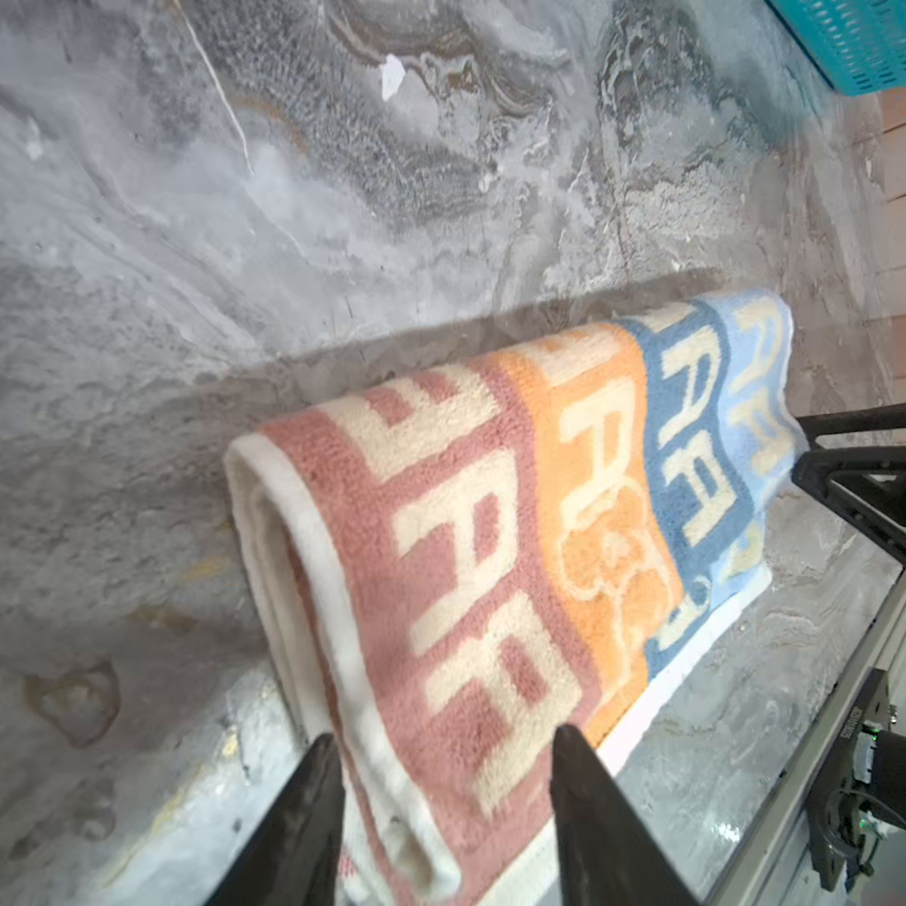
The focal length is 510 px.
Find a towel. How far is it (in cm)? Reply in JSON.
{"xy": [498, 523], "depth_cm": 13.2}
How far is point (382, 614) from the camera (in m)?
0.11
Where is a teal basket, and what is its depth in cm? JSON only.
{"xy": [876, 45], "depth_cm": 33.4}
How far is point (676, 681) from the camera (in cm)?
21.4
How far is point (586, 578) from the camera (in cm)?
16.1
